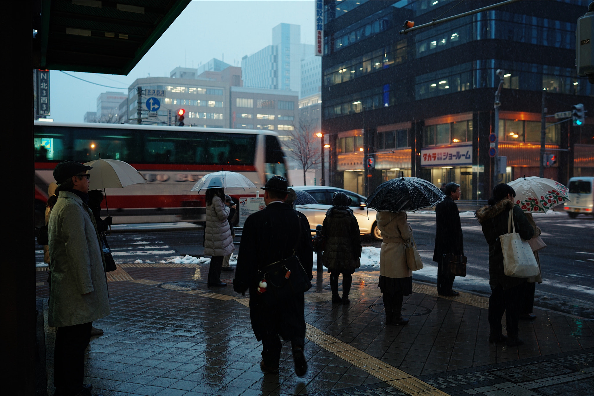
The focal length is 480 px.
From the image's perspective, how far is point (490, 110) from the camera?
3544 cm

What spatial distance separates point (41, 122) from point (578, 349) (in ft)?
55.5

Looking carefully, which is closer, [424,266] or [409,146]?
[424,266]

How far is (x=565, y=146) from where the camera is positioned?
39.7 metres

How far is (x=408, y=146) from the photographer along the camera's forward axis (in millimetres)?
42781

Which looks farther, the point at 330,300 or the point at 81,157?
the point at 81,157

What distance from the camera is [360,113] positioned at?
159ft

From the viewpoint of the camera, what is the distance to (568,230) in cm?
1833

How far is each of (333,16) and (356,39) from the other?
4.63 m

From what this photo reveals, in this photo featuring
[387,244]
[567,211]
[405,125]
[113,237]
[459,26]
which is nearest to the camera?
[387,244]

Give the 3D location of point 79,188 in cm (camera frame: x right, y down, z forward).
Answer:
(-179, -8, 398)

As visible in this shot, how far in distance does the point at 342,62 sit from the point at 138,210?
38.5 m

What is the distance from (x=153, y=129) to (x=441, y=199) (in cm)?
1352

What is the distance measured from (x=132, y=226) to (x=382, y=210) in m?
16.7

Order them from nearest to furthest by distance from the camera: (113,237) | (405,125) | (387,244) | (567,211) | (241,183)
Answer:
(387,244) → (241,183) → (113,237) → (567,211) → (405,125)

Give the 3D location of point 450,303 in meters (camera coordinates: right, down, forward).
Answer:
(2.32, 1.60, 7.30)

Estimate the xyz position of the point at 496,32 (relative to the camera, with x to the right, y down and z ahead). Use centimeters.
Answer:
(1460, -1215, 3531)

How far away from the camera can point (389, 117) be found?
146 ft

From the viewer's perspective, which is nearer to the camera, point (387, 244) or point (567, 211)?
point (387, 244)

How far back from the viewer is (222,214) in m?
8.36

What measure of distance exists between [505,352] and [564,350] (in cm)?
65

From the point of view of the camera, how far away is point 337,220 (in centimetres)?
716

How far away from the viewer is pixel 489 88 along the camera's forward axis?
35312 millimetres
